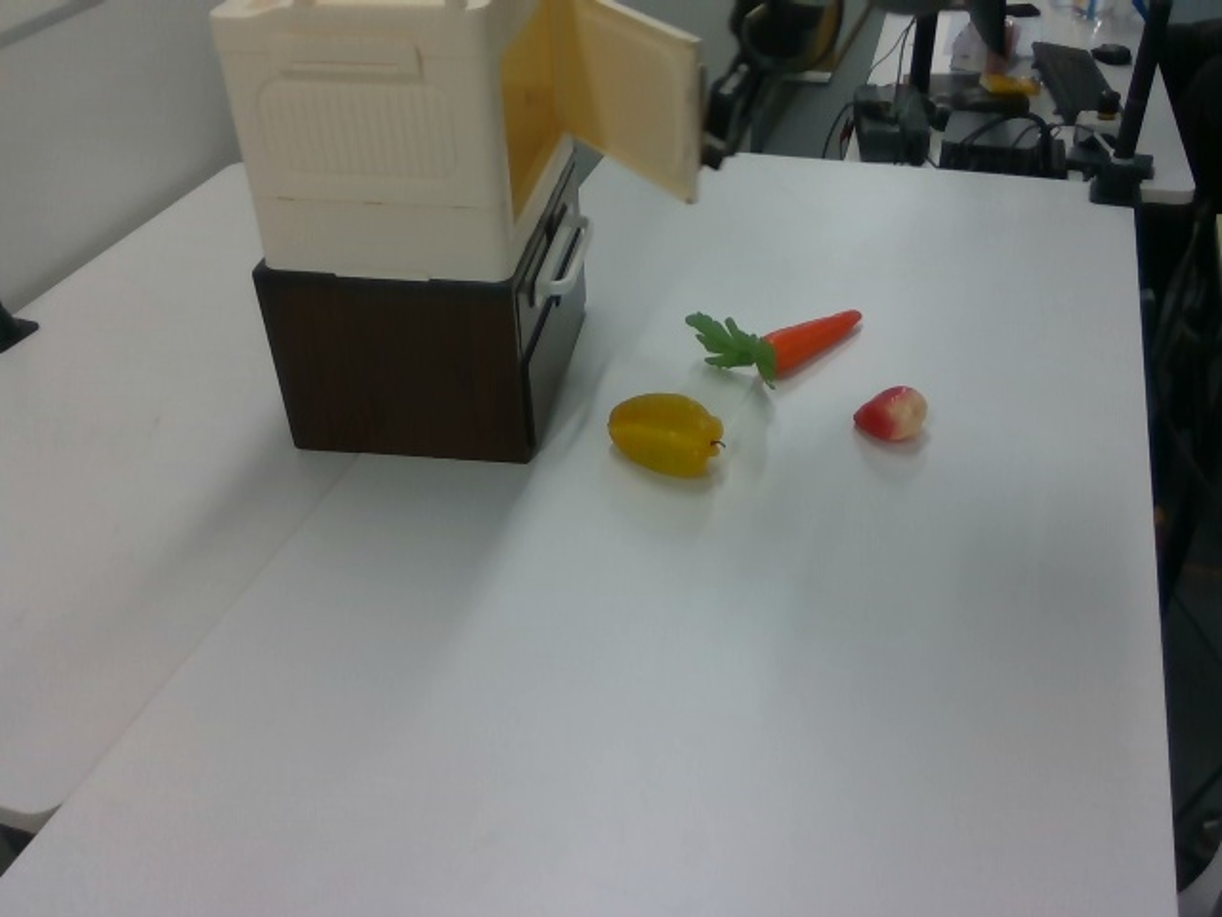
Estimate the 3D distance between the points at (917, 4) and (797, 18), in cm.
15.1
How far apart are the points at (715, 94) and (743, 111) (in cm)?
4.9
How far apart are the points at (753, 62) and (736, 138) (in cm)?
11.7
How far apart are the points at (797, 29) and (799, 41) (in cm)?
1.2
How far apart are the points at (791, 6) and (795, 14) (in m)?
0.011
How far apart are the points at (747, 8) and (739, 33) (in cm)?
2.3
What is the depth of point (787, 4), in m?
1.004
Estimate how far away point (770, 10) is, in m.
1.003
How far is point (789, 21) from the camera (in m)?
0.996
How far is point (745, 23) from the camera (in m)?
1.013
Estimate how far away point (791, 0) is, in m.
0.988
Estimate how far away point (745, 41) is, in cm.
101.9
